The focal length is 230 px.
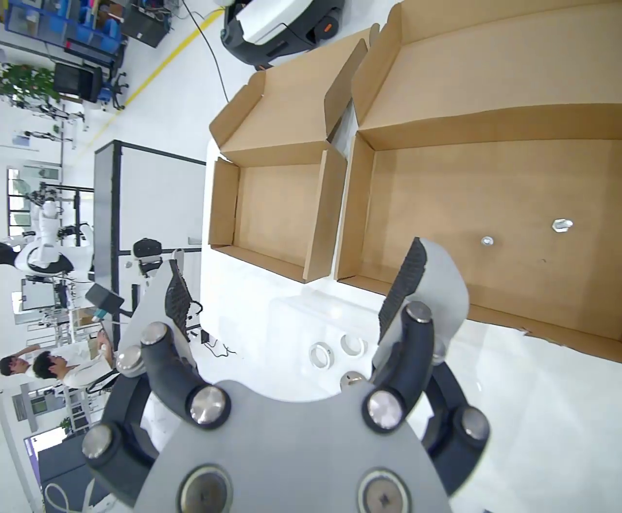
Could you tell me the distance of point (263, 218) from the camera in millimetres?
540

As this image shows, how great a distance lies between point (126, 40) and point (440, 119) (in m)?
5.04

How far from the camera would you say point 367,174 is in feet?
1.16

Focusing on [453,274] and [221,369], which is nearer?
[453,274]

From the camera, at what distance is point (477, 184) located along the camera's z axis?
27.8cm

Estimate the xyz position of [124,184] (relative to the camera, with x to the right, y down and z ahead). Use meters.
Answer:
(-0.565, -0.212, 0.743)

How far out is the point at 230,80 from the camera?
1.76m

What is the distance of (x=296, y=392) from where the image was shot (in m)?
0.49

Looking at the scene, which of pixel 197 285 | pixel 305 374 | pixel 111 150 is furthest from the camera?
pixel 197 285

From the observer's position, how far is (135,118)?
3022mm

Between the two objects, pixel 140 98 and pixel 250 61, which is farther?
pixel 140 98

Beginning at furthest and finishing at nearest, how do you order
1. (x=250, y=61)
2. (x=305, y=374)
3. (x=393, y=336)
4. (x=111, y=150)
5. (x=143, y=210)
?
1. (x=250, y=61)
2. (x=143, y=210)
3. (x=111, y=150)
4. (x=305, y=374)
5. (x=393, y=336)

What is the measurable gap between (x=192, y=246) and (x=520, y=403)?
102.5cm

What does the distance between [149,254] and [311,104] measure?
438mm

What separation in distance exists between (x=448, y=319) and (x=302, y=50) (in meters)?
1.55

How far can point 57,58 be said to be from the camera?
117.02 inches

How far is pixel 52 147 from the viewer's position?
13.635 ft

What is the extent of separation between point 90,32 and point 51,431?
6387 mm

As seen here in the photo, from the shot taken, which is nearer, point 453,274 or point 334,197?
point 453,274

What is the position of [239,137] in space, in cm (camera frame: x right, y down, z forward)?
(-13.3, -25.3, 51.8)

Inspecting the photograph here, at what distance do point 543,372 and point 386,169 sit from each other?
32.4cm

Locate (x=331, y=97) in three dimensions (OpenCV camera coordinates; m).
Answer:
(0.047, -0.220, 0.328)

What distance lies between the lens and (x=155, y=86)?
263.8cm
